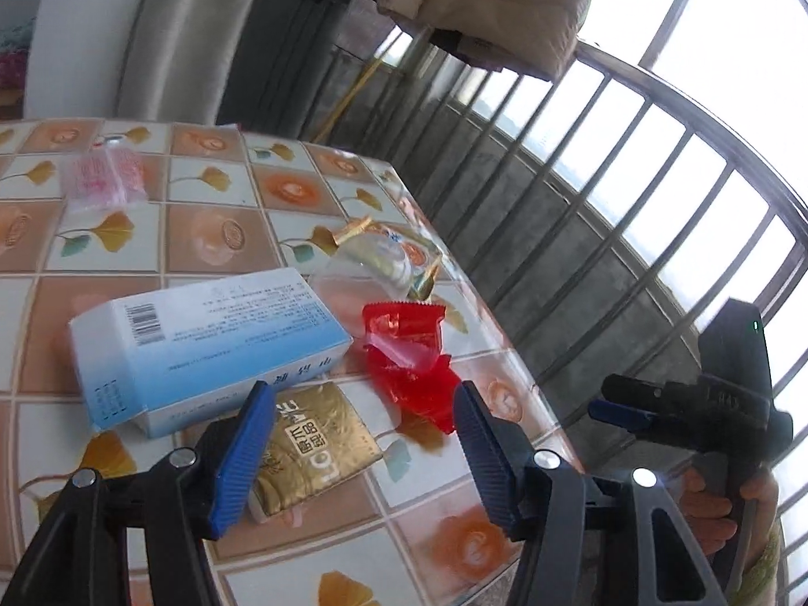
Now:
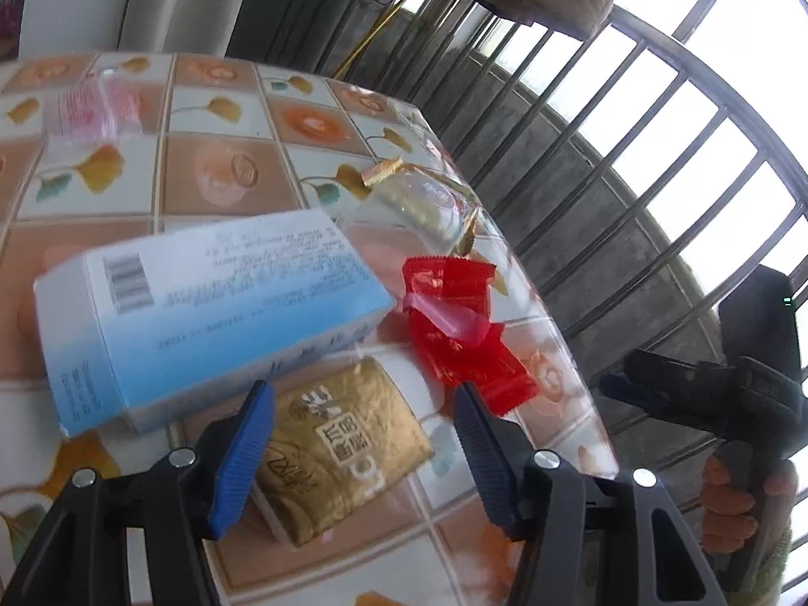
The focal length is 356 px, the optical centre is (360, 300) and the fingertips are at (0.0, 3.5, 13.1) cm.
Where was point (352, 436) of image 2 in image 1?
[312, 436]
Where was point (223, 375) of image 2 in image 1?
[216, 392]
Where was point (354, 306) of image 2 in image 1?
[318, 342]
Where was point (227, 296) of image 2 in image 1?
[219, 334]
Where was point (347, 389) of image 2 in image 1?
[311, 402]
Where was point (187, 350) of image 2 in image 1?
[190, 373]
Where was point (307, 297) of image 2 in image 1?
[280, 336]
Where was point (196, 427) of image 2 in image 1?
[194, 433]
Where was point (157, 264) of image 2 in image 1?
[166, 310]
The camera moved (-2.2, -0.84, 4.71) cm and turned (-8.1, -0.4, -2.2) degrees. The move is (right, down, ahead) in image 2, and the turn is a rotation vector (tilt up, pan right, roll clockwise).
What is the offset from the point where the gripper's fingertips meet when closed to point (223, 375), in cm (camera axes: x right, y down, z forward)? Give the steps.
Match in image 1: (216, 392)
Lens distortion: too large to triangulate
Depth ≈ 11.8 cm
Right of the camera ≈ -4.9 cm
Down from the camera ≈ 2.7 cm
From the fingertips = (right, down, depth) - fingertips = (-4.9, 2.7, 11.8) - (0.0, 3.5, 13.1) = (-4.9, -0.8, -1.3) cm
Between the fingers? maybe
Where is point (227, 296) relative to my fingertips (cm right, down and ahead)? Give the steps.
Match in image 1: (219, 334)
Lens distortion: too large to triangulate
Depth ≈ 13.5 cm
Right of the camera ≈ -5.3 cm
Down from the camera ≈ -0.2 cm
From the fingertips = (right, down, depth) - fingertips = (-5.3, -0.2, 13.5) - (0.0, 3.5, 13.1) = (-5.3, -3.7, 0.4) cm
Between the fingers? no
